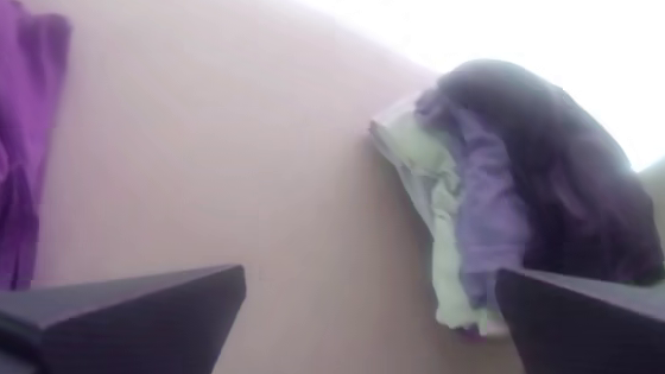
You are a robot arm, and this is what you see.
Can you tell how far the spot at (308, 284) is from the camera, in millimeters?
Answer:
382 mm.
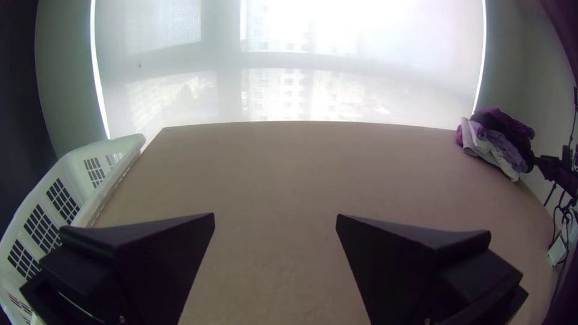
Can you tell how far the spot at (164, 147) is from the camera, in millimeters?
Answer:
441 mm.
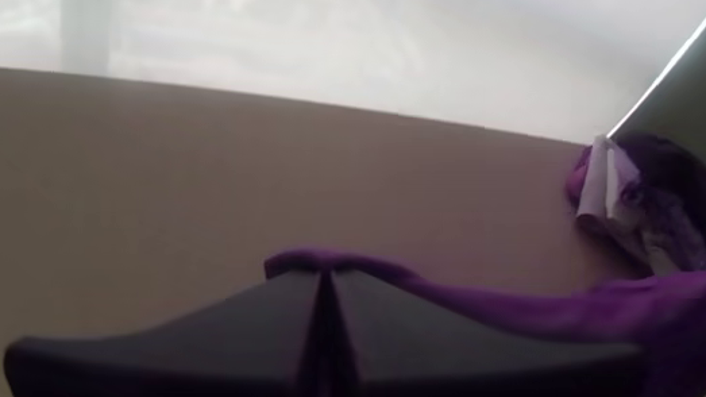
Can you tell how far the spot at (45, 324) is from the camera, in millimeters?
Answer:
313 mm.
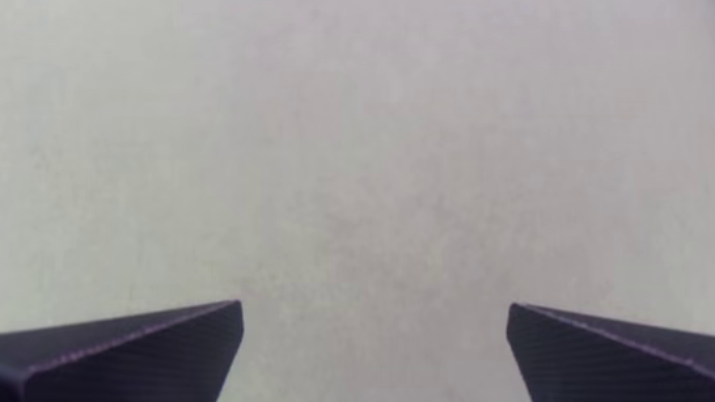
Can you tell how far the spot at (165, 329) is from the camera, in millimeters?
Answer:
72 mm.
